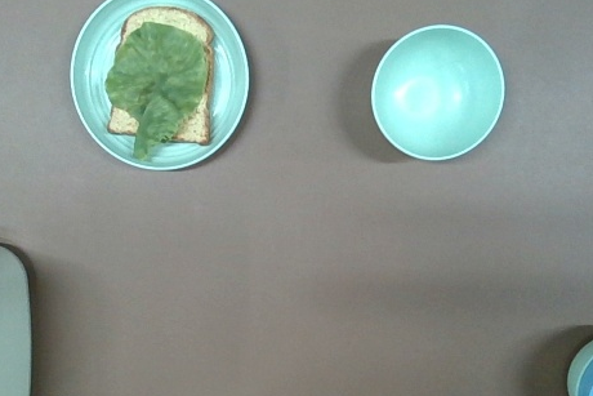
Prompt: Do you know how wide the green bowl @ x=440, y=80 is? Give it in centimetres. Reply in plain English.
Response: roughly 13.3 cm

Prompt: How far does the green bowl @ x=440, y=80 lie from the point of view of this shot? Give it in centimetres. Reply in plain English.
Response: The camera is 54.8 cm from the green bowl @ x=440, y=80.

